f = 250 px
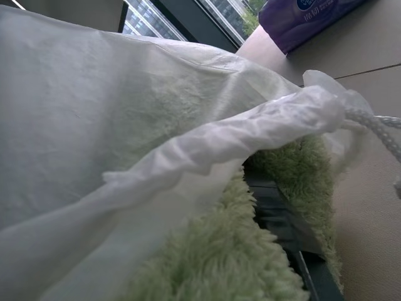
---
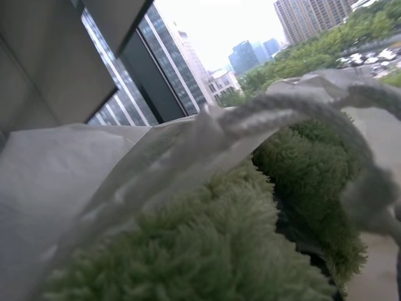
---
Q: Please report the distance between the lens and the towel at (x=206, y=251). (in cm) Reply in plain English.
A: Close to 6.3 cm.
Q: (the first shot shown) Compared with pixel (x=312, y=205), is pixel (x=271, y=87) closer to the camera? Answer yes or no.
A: No.
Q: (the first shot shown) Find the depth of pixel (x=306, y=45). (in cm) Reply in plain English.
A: I'd say 30.3 cm.
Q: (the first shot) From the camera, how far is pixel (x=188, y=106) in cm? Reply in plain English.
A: Its depth is about 10.1 cm.
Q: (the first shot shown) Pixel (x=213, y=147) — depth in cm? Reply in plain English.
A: It's 7.3 cm away.
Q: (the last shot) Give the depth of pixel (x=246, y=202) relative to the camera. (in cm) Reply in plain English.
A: I'd say 7.3 cm.
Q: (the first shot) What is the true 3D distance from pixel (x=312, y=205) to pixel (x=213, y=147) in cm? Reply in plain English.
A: About 4.5 cm.
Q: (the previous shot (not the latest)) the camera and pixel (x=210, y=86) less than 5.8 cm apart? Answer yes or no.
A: No.
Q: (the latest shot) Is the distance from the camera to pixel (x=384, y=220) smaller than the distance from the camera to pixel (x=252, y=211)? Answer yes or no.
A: No.
